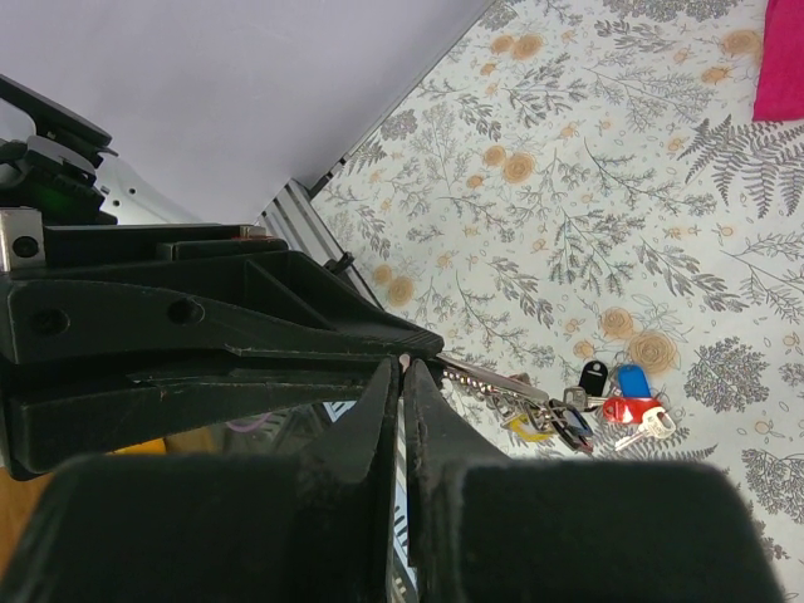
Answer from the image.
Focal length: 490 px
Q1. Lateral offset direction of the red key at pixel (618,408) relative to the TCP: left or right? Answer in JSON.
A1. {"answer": "right"}

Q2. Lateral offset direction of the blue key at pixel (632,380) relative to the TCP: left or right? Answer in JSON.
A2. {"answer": "right"}

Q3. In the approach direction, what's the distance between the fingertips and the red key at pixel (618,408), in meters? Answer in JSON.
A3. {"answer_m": 0.13}

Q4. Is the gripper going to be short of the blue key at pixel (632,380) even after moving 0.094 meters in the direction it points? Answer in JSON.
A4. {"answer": true}

